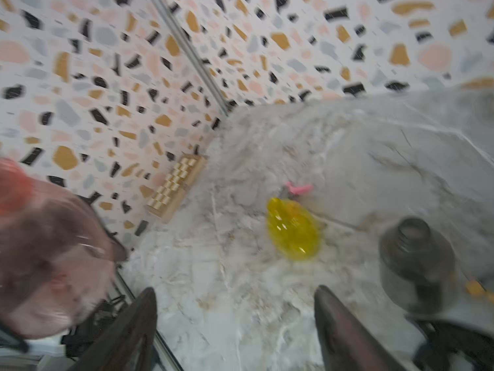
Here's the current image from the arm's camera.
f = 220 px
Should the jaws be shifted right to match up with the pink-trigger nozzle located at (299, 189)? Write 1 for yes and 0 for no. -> 1
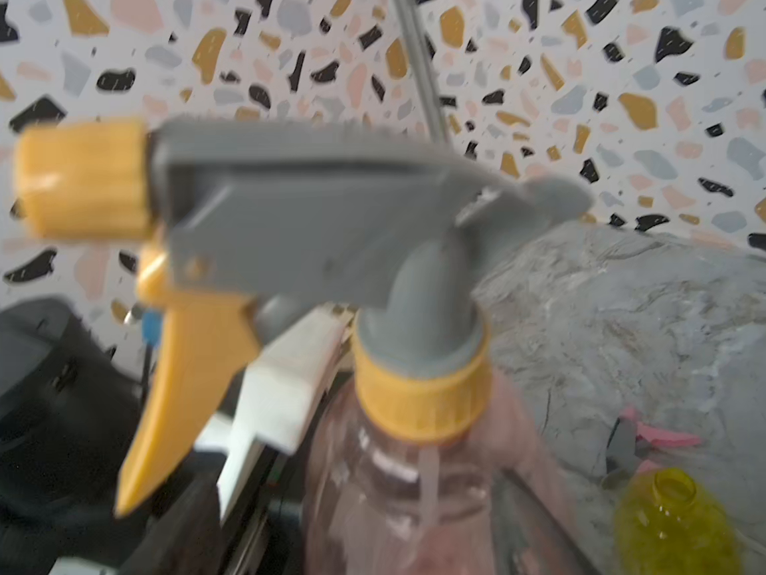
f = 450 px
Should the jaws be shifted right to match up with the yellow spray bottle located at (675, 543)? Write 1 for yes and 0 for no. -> 1
